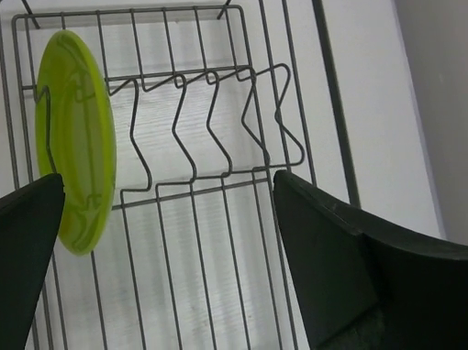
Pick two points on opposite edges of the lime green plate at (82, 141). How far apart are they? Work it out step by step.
Physical size ≈ 14.0 cm
Edges: (75, 35), (75, 254)
Size in the image = 254 - 35 = 219 px
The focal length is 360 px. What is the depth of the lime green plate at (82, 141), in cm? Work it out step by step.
Distance from the camera = focal length · physical size / size in the image = 360 · 14.0 / 219 = 23.0 cm
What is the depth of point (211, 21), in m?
0.367
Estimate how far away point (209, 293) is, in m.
0.337
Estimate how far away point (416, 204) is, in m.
0.404
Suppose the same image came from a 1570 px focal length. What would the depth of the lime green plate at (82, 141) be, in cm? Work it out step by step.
Distance from the camera = focal length · physical size / size in the image = 1570 · 14.0 / 219 = 100.4 cm
